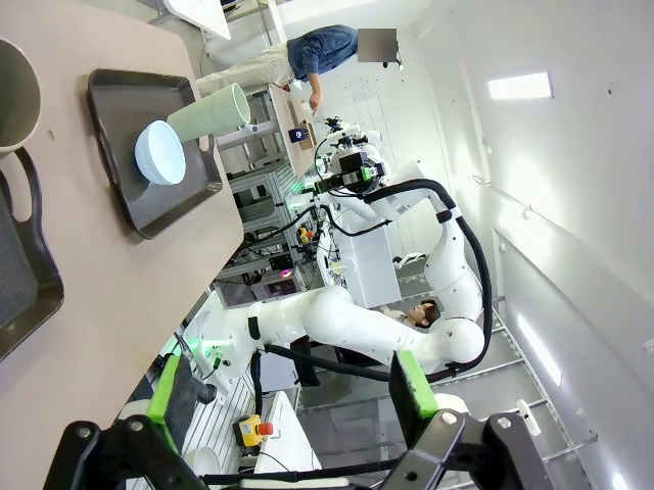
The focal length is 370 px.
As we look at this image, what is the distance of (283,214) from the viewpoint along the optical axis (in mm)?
2390

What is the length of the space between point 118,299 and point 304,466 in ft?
3.251

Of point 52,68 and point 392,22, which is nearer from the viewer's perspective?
point 52,68

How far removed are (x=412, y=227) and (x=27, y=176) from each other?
454.3 cm

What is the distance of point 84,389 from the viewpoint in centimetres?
35.9

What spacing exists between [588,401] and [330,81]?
4.527 metres

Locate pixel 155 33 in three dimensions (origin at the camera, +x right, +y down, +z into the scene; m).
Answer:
(-0.381, -0.513, 0.702)

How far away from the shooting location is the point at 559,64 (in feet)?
6.002

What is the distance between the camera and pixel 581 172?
6.404 feet

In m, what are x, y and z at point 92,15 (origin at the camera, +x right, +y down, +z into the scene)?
(-0.399, -0.418, 0.469)

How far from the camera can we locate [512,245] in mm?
3277

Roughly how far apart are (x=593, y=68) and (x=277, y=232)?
2220mm

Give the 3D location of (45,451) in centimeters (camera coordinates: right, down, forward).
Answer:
(-28.4, 20.7, 26.9)

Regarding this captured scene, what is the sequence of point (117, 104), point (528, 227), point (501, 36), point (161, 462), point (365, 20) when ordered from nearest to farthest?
point (161, 462)
point (117, 104)
point (501, 36)
point (528, 227)
point (365, 20)

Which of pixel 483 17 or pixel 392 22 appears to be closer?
pixel 483 17

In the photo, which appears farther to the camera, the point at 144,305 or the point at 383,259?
the point at 383,259

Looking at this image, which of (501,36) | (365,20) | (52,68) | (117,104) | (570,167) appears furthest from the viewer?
(365,20)

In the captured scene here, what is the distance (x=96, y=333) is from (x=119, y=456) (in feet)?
1.311

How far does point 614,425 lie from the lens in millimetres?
1748

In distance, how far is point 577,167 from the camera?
6.514ft

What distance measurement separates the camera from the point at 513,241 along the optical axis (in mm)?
3225

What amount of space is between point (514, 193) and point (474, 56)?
4.550 ft

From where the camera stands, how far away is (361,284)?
2543 mm
